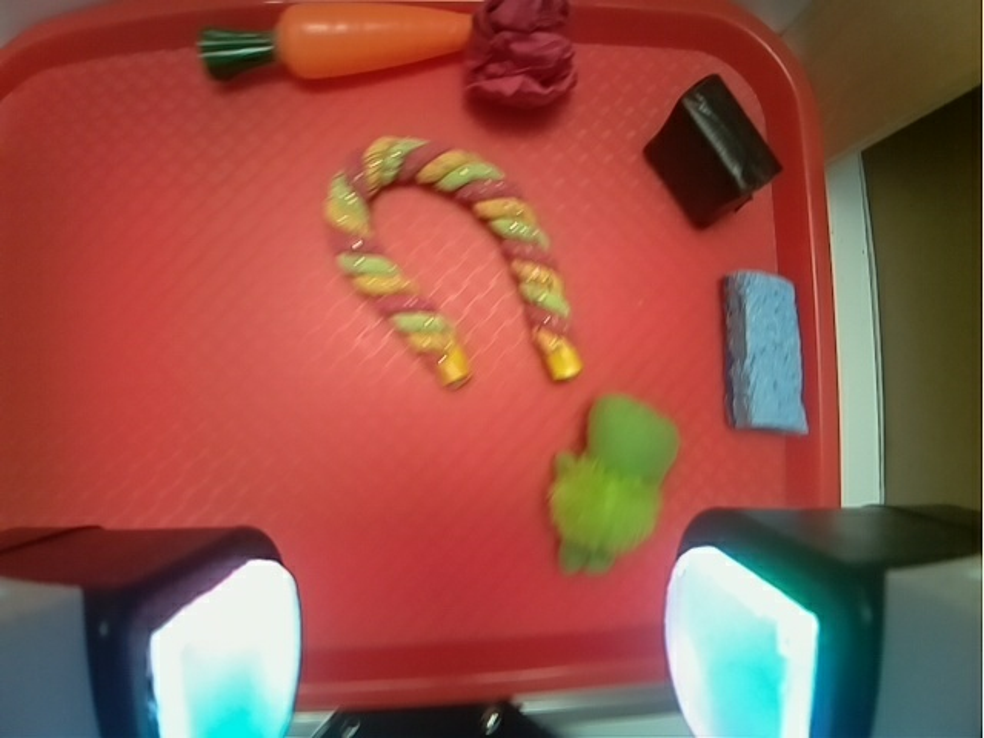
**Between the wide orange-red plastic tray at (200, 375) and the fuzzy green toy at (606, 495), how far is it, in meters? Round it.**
0.17 m

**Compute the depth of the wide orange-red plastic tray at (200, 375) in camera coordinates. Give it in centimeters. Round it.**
21 cm

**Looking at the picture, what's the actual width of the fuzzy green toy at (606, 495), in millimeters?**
42 mm

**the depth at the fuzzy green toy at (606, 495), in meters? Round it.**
0.19 m

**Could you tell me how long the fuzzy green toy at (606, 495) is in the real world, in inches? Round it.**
3 in

